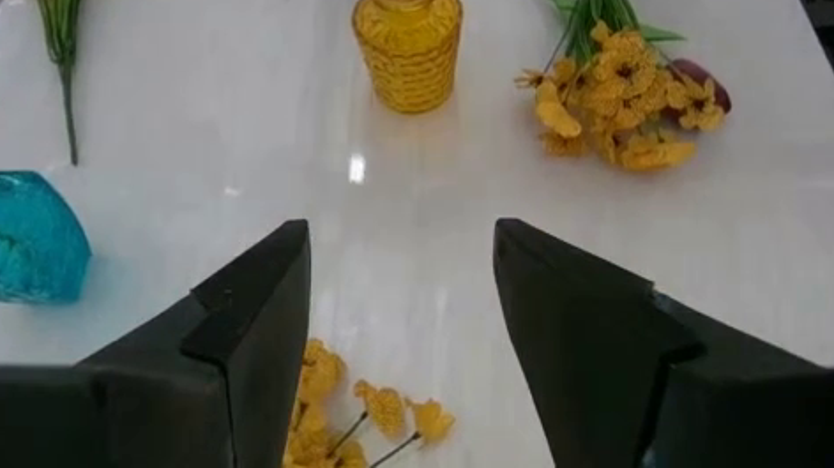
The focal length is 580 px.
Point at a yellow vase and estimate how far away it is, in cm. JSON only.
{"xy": [409, 34], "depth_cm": 35.7}
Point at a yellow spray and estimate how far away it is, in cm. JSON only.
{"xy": [384, 410], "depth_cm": 30.4}
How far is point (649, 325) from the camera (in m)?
0.07
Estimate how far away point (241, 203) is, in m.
0.41
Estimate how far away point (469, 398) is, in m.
0.32
